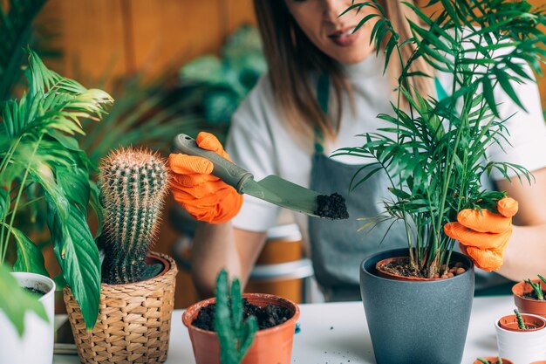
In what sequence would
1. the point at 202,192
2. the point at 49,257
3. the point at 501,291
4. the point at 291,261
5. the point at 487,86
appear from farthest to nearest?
1. the point at 49,257
2. the point at 291,261
3. the point at 501,291
4. the point at 202,192
5. the point at 487,86

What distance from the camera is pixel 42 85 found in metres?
0.97

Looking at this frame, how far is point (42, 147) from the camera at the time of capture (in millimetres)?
938

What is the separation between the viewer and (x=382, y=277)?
3.11ft

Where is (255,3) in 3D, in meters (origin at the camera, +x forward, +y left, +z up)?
(1.63, 0.04, 0.46)

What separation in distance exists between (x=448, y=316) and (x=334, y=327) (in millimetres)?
261

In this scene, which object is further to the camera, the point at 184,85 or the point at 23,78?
the point at 184,85

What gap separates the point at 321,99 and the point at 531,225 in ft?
2.02

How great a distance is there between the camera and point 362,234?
1611 millimetres

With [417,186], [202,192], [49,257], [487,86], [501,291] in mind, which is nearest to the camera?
[487,86]

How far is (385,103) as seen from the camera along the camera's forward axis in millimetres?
1621

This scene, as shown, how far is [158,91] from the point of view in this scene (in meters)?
2.76

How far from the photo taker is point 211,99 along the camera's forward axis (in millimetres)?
2543

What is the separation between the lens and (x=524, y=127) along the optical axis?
1.42 meters

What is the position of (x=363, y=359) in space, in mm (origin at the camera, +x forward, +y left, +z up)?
(1021, -146, -287)

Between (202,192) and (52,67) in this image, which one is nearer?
(202,192)

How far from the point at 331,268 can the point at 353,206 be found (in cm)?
18

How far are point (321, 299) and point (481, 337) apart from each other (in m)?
0.76

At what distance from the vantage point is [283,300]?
96cm

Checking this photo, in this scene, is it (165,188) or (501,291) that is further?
(501,291)

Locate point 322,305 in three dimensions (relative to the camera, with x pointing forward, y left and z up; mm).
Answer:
(1226, -96, -239)

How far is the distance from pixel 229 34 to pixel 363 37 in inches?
58.3

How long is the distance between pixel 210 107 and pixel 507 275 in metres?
1.51
